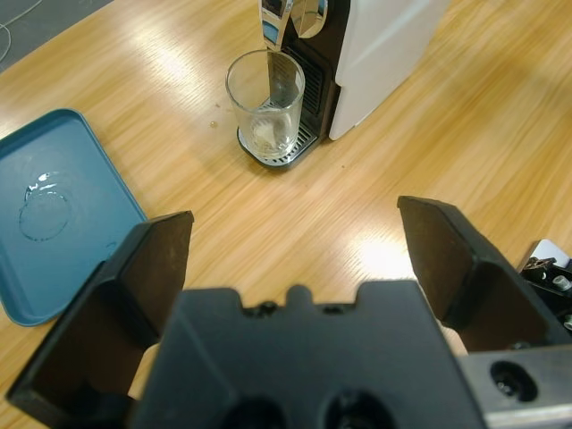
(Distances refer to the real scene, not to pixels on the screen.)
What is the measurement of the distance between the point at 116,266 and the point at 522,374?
0.316ft

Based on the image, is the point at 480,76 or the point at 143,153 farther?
the point at 480,76

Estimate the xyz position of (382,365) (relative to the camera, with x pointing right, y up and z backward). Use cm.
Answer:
(1.5, -2.2, -4.4)

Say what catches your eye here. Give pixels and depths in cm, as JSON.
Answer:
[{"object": "tumbler", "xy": [266, 97], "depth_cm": 32.0}]

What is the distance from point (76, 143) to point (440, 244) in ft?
1.380

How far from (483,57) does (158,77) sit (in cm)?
48.9

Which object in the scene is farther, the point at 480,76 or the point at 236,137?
the point at 480,76

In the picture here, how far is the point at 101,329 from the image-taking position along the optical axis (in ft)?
0.229

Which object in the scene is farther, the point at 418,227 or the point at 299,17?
the point at 299,17

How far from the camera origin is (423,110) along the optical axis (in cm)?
37.4

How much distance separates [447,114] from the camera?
0.374 m

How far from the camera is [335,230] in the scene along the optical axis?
322 millimetres

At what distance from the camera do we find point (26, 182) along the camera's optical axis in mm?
317

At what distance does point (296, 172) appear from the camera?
340 mm

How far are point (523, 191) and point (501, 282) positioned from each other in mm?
380

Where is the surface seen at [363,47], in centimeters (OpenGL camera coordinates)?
(6.1, 15.6, -22.4)

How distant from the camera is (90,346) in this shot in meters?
0.066

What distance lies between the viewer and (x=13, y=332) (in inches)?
10.76
